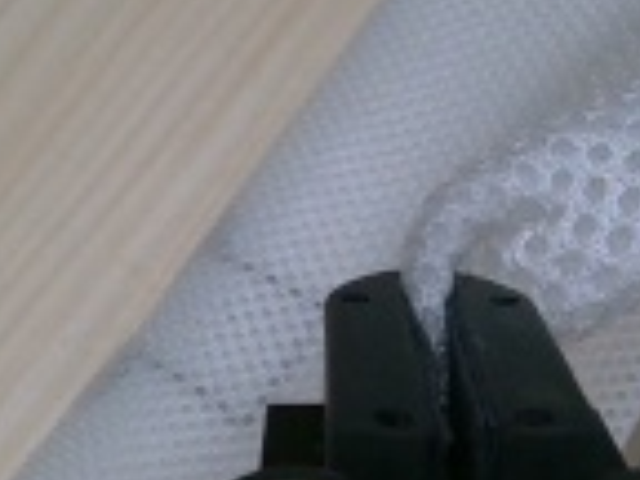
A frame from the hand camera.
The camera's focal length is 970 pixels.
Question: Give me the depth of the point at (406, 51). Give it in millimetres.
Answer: Approx. 260 mm

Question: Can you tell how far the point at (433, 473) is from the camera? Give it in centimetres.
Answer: Approx. 8.3 cm

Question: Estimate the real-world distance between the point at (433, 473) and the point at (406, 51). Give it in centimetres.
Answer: Approx. 19.1 cm

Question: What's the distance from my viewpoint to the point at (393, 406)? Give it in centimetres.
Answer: Approx. 8.6 cm

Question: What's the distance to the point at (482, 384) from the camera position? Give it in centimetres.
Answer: Approx. 8.6 cm

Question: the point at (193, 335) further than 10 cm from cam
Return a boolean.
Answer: True

